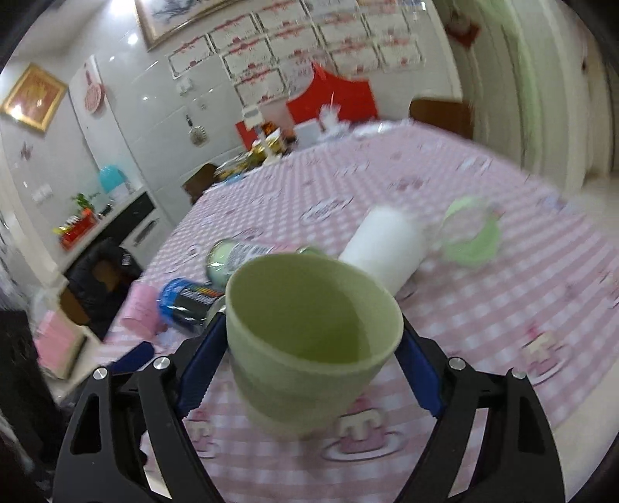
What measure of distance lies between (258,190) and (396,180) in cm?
36.2

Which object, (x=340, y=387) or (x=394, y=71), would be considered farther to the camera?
(x=394, y=71)

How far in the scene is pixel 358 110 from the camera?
96.5 centimetres

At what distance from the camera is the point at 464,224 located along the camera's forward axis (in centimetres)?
24.8

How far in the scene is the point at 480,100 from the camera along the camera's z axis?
4.564ft

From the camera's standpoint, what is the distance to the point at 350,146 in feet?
2.192

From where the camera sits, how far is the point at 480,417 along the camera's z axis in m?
0.100

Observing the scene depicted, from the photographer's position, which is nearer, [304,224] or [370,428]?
[370,428]

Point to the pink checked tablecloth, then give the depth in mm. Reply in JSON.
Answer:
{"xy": [484, 310], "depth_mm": 161}

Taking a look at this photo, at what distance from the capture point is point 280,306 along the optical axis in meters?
0.129

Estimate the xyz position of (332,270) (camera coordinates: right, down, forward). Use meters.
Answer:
(0.013, 0.009, 0.125)

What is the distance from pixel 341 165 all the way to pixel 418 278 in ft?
1.363

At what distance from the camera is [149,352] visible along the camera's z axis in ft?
0.546

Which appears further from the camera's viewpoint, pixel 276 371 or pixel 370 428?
pixel 370 428

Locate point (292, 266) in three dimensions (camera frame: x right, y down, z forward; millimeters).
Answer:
(-8, 7, 123)

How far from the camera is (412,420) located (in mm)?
122

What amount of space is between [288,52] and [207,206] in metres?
0.967

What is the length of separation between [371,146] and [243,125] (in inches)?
29.21

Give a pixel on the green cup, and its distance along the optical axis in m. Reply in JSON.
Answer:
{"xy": [310, 333], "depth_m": 0.138}
